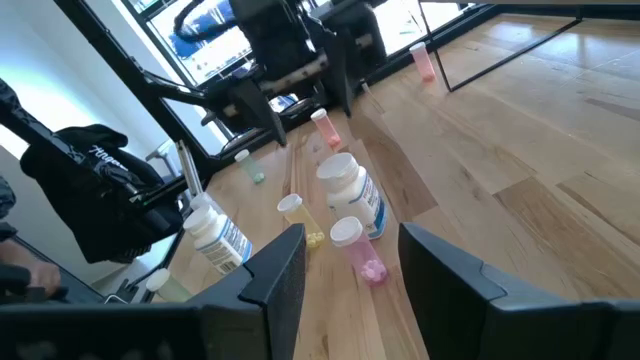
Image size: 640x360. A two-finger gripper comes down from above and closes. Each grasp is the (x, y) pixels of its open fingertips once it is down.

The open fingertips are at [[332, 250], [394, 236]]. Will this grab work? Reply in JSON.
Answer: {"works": true}

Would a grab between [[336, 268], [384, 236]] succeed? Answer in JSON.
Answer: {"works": true}

